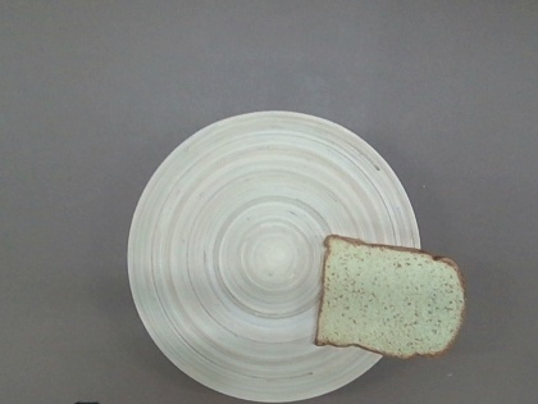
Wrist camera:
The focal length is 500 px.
### If you measured straight from the bread at (x=392, y=302) to the plate at (x=238, y=212) with a ruler, what would you get, in centimetres? Tell me briefly.
The segment joining the bread at (x=392, y=302) and the plate at (x=238, y=212) has a length of 18.3cm.

### Does the bread stretch wider than 25cm? Yes or no?
no

